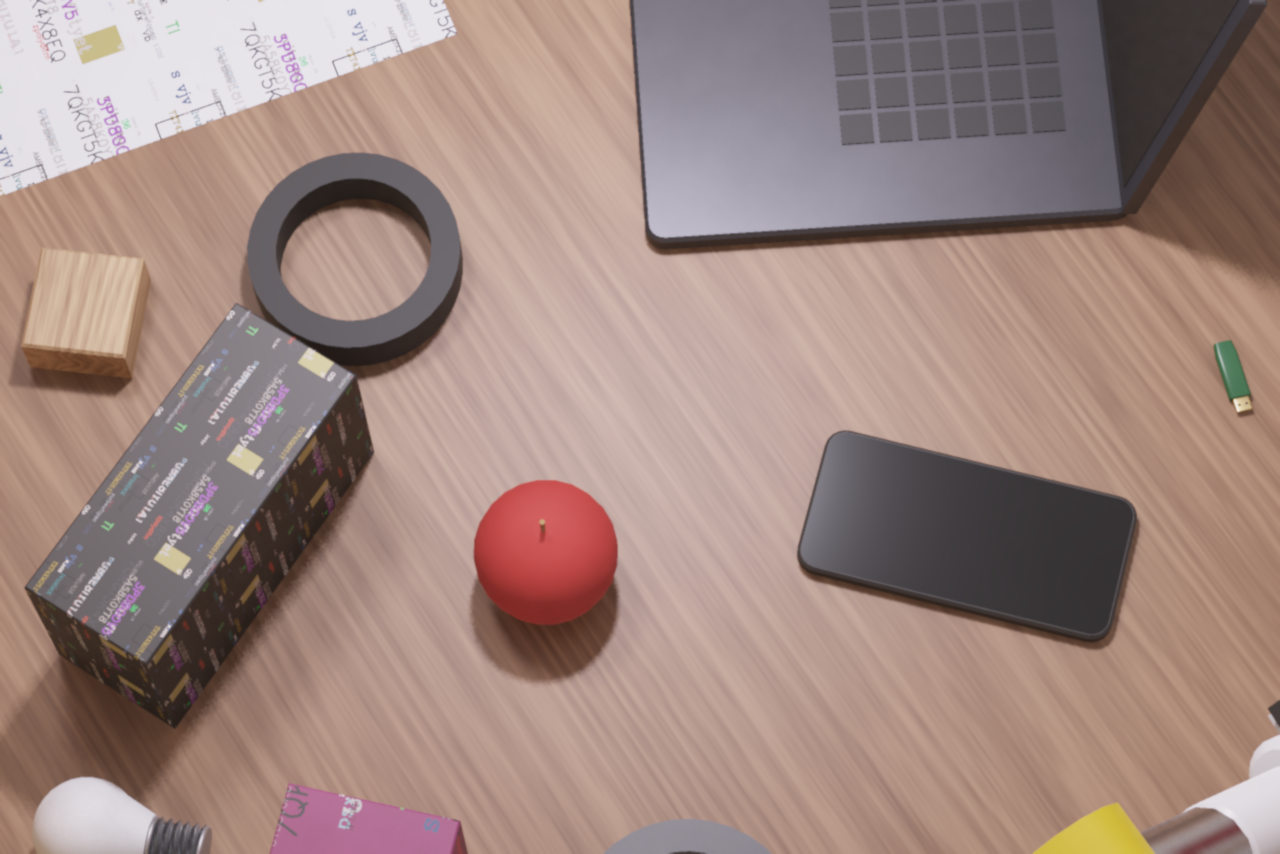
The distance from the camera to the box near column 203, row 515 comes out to 1.72 meters.
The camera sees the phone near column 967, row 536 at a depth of 1.81 meters.
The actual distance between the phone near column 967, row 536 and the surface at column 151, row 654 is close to 0.39 meters.
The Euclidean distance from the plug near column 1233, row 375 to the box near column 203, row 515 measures 0.50 meters.
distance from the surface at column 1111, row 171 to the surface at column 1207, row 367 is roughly 0.11 meters
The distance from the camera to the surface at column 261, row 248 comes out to 1.85 meters.
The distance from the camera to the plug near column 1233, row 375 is 1.84 meters.
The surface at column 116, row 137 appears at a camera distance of 1.90 meters.
